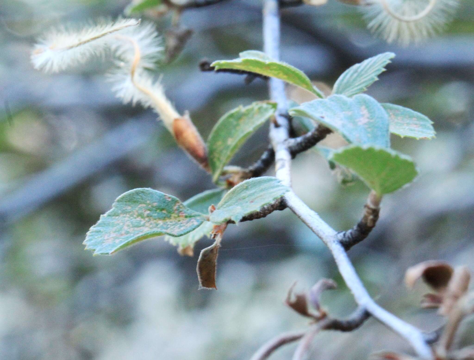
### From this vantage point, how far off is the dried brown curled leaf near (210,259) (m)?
approximately 0.109 meters

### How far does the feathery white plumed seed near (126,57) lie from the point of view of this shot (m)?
approximately 0.143 meters

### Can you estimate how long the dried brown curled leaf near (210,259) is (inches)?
approximately 0.4 inches

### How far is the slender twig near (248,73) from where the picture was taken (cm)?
approximately 14.6 centimeters

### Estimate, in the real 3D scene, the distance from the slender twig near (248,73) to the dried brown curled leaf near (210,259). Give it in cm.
approximately 5.1 centimeters

